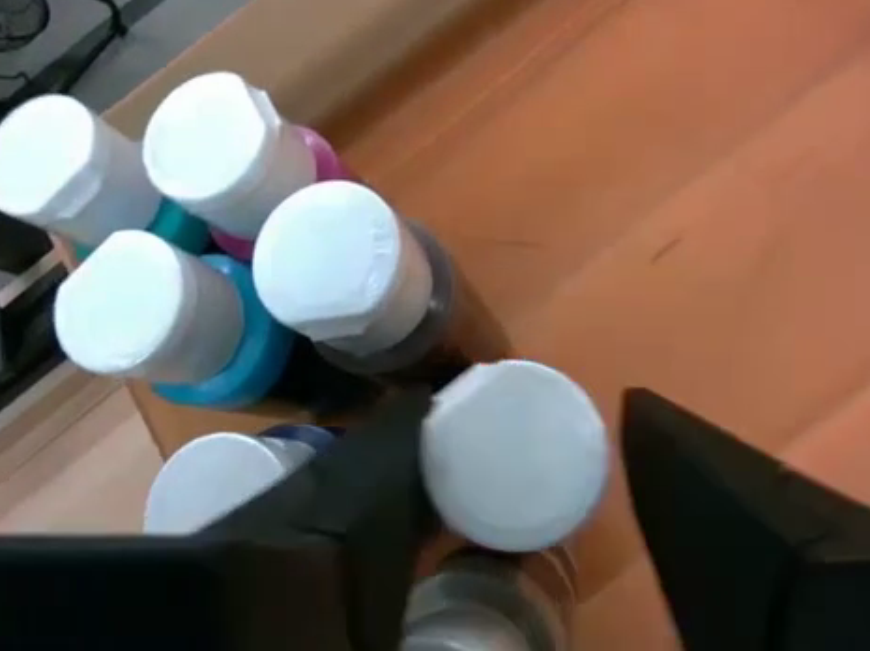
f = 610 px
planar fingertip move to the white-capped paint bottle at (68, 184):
3.5 inches to the left, then 1.6 inches up
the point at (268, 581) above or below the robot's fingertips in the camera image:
below
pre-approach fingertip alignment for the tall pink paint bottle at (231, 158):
2.1 inches to the left, then 1.8 inches up
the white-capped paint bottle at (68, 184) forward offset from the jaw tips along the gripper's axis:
0.9 inches
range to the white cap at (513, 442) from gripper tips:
0.9 inches
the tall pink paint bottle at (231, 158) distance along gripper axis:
0.7 inches
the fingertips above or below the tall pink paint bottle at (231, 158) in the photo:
below
